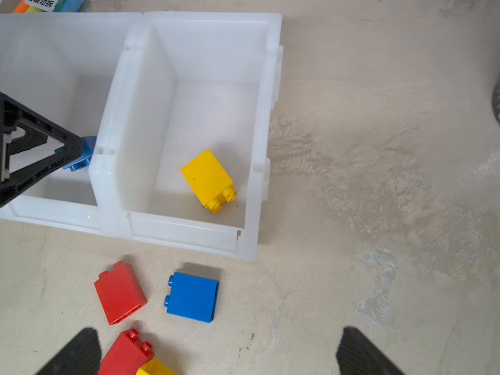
**Question:** open gripper how much for the blue lego @ (194, 293)?
**Answer:** about 1.5 inches

**Question:** Camera distance of the blue lego @ (194, 293)?
**Answer:** about 9.6 inches

**Question:** How far away does the yellow brick @ (211, 183) sit from the point where this was shot?
**Answer:** about 9.7 inches

